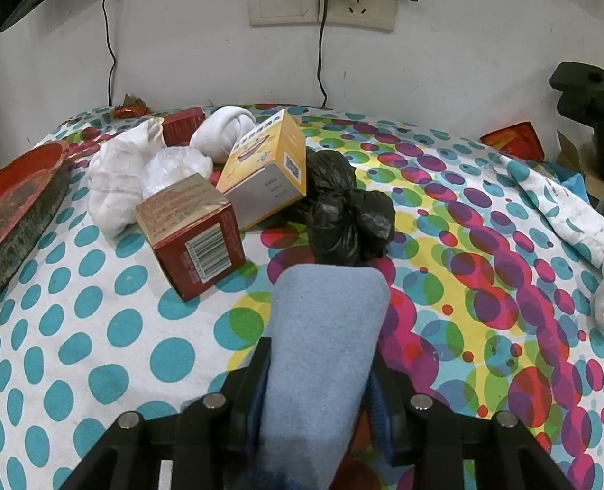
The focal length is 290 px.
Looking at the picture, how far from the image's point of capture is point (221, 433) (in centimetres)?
6.4

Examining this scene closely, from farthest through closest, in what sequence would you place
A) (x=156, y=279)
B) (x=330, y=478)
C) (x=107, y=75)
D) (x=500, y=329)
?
(x=107, y=75) > (x=156, y=279) > (x=500, y=329) > (x=330, y=478)

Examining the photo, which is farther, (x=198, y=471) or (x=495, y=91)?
(x=495, y=91)

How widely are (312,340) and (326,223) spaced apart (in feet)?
0.20

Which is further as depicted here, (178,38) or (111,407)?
(178,38)

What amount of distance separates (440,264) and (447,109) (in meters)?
0.25

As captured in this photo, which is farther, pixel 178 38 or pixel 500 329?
pixel 178 38

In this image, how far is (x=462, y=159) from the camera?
0.885ft

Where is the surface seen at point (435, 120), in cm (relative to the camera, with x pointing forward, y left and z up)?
(31.8, -16.6, 16.1)

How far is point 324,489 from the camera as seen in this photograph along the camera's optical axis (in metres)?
0.07

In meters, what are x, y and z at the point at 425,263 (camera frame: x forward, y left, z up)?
(0.168, -0.076, -0.011)

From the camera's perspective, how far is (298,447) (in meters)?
0.07

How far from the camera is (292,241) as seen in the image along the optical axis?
182mm

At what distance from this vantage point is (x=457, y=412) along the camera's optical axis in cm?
10.3

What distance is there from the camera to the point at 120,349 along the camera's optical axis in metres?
0.13

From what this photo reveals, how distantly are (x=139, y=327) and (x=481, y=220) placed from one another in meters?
0.25

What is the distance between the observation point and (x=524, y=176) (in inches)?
8.61

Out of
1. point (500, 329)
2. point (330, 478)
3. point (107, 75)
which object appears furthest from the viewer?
point (107, 75)

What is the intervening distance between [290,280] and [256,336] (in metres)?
0.04

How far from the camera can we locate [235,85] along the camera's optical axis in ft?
1.17

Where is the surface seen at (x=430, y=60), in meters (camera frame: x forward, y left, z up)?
(0.267, -0.145, 0.220)

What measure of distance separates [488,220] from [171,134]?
0.32 meters

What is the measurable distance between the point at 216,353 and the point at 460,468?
0.379 ft
